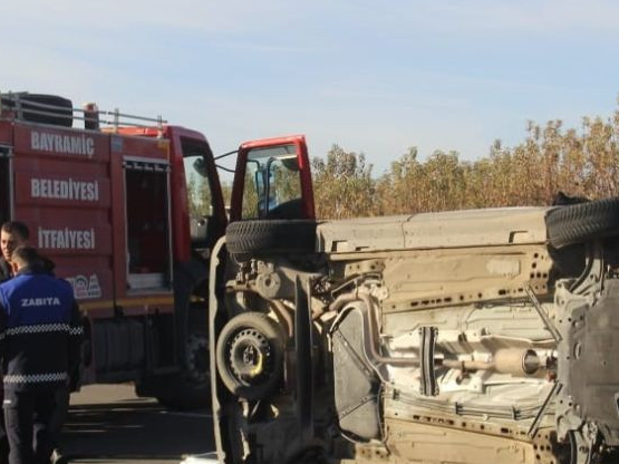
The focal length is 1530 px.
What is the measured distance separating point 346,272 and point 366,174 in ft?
105

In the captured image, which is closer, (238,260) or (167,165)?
(238,260)

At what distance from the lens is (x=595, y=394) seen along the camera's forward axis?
8.49m

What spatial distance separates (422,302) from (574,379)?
125cm

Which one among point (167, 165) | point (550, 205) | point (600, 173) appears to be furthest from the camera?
point (600, 173)

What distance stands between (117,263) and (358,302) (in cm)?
548

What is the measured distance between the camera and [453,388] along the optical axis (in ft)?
30.8

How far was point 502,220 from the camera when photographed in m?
9.17

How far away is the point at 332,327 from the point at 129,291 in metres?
5.52

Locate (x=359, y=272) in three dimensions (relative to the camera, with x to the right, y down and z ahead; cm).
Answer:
(33, 26, 991)

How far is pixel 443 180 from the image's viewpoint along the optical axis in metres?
37.0

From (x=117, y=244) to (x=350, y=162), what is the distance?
28.5m

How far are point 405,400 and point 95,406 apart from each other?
27.5 ft

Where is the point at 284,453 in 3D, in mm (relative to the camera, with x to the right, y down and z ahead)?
(-163, 1467, 10104)

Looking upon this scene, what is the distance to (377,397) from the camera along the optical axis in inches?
384

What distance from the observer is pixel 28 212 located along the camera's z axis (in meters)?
13.6

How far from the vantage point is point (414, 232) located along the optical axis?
956 centimetres

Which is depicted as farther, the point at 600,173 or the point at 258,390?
the point at 600,173

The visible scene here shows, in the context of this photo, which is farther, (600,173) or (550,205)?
(600,173)

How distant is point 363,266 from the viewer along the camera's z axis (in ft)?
32.5

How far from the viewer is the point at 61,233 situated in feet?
46.2

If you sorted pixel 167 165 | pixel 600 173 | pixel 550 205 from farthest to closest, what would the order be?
pixel 600 173 → pixel 167 165 → pixel 550 205

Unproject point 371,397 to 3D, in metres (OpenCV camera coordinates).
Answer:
(0.40, 1.06, 9.77)
